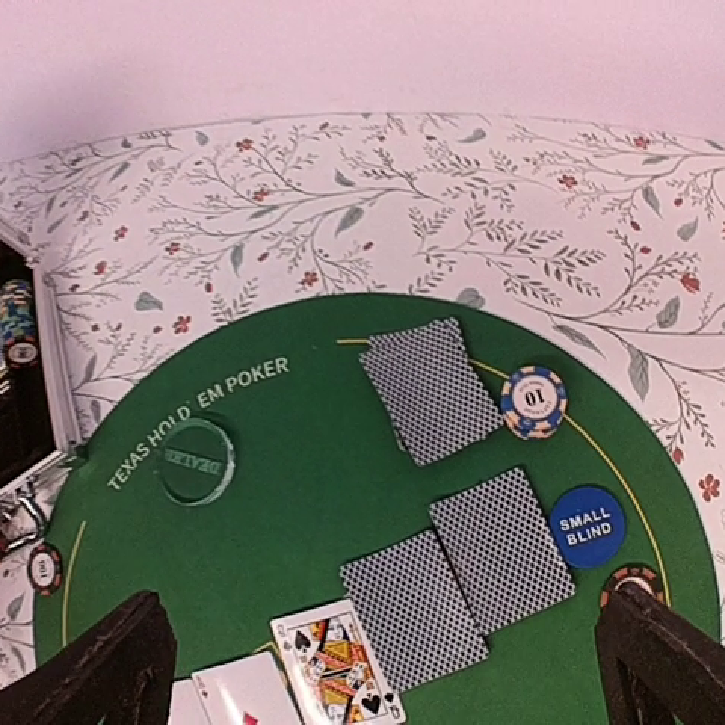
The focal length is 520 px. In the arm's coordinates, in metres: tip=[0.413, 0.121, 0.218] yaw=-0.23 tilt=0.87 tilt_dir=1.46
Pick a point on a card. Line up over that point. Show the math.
Card: at (334, 671)
Spot straight below the gripper: (437, 590)
Gap right in the picture ≈ -0.062 m
Gap up in the picture ≈ -0.050 m
Picture right, in the arm's axes = (cos(yaw), sin(yaw)) = (cos(-0.23), sin(-0.23)) = (0.974, -0.228)
Picture up, in the arm's axes = (-sin(yaw), cos(yaw)) = (0.228, 0.974)
Move = gap right × picture right + gap up × picture up = -0.062 × (0.974, -0.228) + (-0.050) × (0.228, 0.974) = (-0.072, -0.035) m
New position = tip + move = (0.413, 0.121) + (-0.072, -0.035) = (0.341, 0.086) m
Distance to move = √((-0.072)² + (-0.035)²) = 0.080 m
Lined up before the move (within 0.02 m)? 0.080 ≥ 0.02, so no
